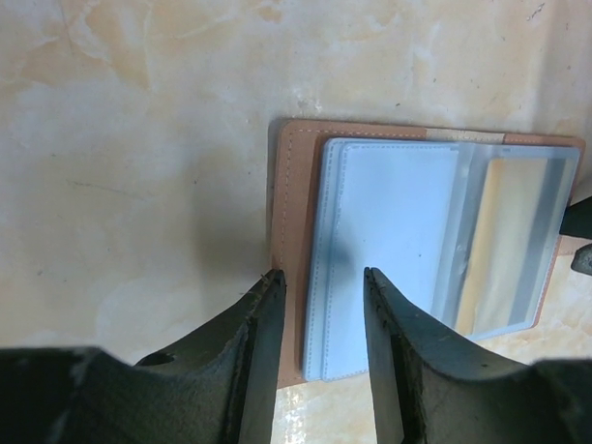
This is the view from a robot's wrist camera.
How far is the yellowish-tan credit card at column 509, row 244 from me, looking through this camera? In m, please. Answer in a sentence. The yellowish-tan credit card at column 509, row 244 appears at a camera distance of 0.189 m.
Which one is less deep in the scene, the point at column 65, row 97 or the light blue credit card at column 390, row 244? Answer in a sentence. Of the light blue credit card at column 390, row 244 and the point at column 65, row 97, the one nearer the lens is the point at column 65, row 97.
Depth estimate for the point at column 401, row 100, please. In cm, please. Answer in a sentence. The estimated depth of the point at column 401, row 100 from the camera is 15.3 cm.
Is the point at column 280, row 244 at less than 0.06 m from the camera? nope
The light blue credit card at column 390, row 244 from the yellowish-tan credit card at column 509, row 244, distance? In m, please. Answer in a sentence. The direct distance between the light blue credit card at column 390, row 244 and the yellowish-tan credit card at column 509, row 244 works out to 0.068 m.
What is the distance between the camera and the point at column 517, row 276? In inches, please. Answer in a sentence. The distance between the lens and the point at column 517, row 276 is 7.8 in.
